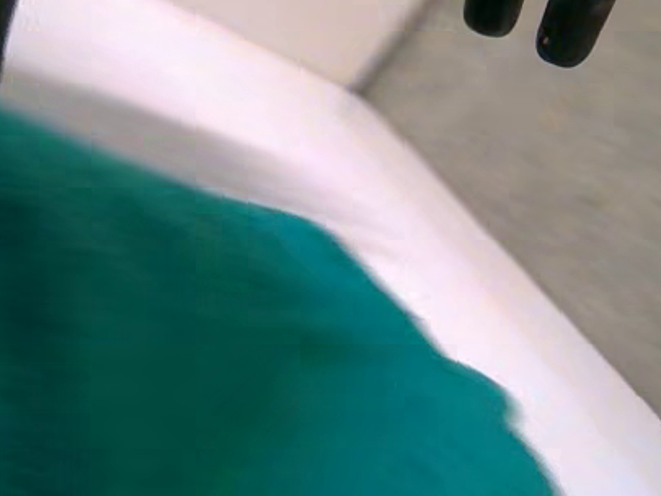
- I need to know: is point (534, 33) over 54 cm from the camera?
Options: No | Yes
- Yes
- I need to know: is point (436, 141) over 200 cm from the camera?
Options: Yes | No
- No
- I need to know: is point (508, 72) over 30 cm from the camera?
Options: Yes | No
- Yes
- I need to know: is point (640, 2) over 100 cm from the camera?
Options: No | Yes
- No
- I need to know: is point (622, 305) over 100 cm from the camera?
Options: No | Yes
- No
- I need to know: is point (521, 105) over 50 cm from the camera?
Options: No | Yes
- Yes
